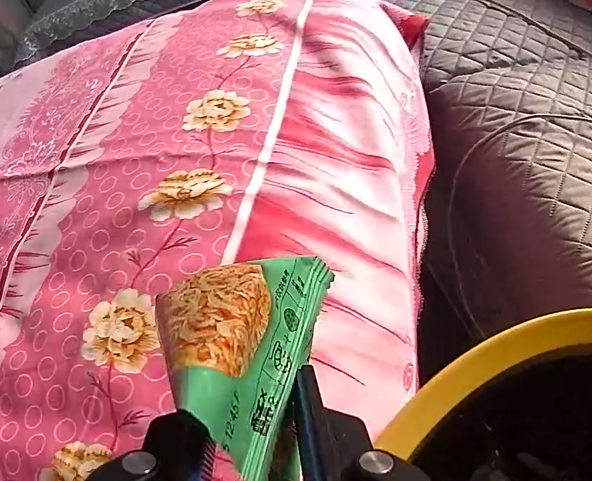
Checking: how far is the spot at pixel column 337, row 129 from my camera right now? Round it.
30 centimetres
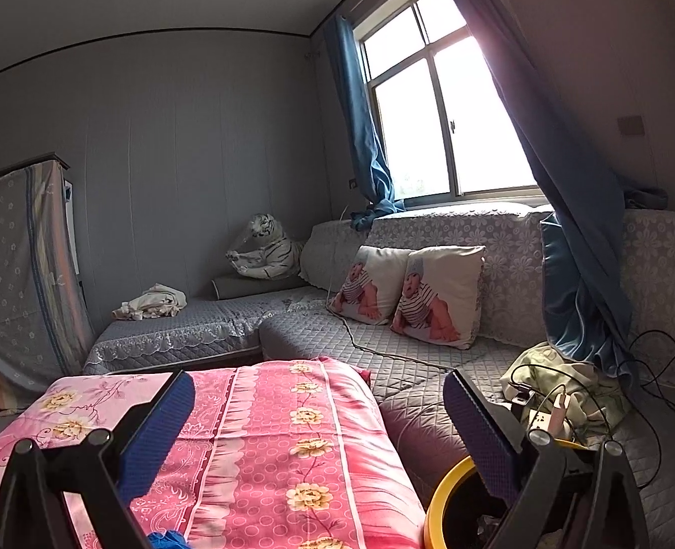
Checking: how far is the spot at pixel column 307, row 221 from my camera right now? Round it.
274 centimetres
